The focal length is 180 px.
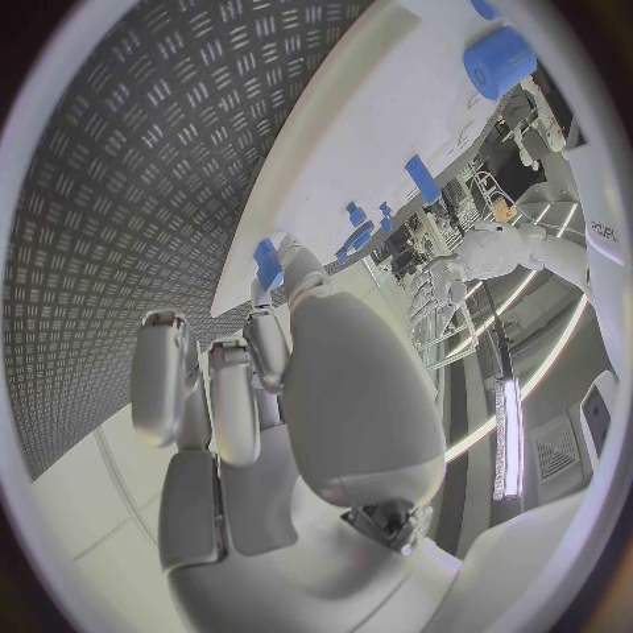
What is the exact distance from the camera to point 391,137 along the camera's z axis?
0.262 ft

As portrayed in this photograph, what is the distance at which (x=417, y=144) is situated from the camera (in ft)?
0.346

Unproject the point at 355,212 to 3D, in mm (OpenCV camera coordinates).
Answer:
(36, -67, 130)

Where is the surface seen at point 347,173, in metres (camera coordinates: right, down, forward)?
(0.022, -0.070, 0.093)

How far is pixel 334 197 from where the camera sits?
4.45 inches

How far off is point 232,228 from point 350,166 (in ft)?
0.255

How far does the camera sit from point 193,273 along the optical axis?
0.348 feet

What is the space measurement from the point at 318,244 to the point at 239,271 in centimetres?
10.5

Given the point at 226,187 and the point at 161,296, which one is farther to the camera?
the point at 161,296

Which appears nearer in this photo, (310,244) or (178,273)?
(178,273)

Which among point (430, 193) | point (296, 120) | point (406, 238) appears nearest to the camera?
point (296, 120)

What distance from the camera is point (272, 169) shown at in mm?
75

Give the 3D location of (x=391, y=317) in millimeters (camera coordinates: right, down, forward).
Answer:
(640, -1, 1332)

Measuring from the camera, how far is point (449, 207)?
0.646 m

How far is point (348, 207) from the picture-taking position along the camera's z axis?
13.5 cm

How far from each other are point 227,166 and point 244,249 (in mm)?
56

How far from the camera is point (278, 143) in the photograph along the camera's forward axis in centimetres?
6.7

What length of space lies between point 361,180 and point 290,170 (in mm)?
66

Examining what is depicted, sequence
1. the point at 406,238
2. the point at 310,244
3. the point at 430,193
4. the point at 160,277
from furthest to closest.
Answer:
the point at 406,238, the point at 310,244, the point at 430,193, the point at 160,277

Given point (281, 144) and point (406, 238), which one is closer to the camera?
point (281, 144)

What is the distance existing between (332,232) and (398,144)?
4.87 inches

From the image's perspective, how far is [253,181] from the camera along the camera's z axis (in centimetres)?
8.1

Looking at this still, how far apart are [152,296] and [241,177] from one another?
83 millimetres
